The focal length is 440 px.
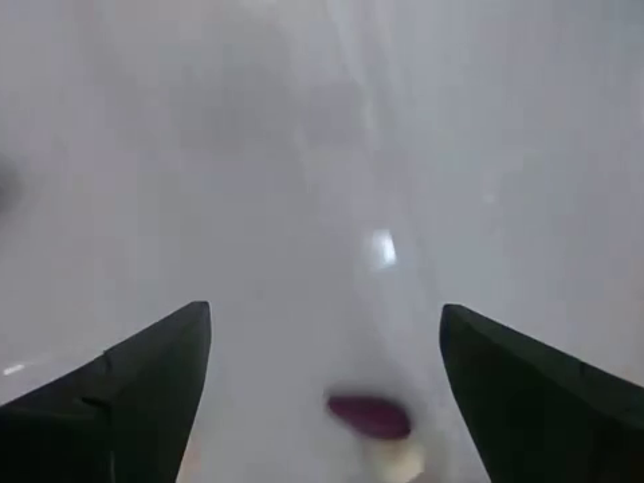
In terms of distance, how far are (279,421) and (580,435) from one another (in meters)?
0.277

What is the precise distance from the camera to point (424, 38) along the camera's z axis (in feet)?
0.729

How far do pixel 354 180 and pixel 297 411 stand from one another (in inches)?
6.84

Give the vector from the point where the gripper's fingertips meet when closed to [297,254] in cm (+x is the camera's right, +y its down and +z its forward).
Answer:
(-1.7, -1.2, 15.1)

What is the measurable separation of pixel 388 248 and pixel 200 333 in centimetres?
19.0

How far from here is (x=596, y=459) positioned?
0.209 ft

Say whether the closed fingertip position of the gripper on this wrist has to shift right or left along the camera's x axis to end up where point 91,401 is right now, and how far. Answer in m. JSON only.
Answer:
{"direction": "left", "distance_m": 0.033}

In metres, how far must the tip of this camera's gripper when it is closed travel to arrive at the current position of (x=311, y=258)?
0.154

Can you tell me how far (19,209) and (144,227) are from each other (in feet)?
0.218

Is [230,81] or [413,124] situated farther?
[413,124]

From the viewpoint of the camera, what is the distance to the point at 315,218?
0.253m

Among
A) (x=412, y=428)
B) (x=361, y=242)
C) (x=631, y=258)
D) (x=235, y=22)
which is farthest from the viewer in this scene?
(x=412, y=428)

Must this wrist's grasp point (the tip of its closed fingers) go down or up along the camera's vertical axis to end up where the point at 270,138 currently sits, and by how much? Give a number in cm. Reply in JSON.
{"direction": "up", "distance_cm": 7.4}

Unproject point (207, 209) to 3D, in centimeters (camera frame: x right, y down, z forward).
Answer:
(-6.5, -1.8, 24.0)

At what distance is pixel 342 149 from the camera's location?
0.784ft

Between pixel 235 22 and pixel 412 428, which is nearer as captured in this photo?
pixel 235 22

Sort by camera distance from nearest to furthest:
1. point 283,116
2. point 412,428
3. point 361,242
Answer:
point 283,116, point 361,242, point 412,428

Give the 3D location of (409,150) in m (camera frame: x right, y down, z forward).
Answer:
(0.048, -0.050, 0.246)

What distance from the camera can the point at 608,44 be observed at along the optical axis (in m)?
0.239

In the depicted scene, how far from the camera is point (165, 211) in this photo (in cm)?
23.7

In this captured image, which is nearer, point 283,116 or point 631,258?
point 283,116

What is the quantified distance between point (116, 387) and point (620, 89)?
28.9 centimetres

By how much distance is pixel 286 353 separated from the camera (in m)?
0.290

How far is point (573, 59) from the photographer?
0.239 metres

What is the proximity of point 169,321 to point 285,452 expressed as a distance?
0.279 meters

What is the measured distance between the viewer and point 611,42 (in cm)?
23.8

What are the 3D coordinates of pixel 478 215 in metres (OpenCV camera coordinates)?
(0.093, -0.016, 0.269)
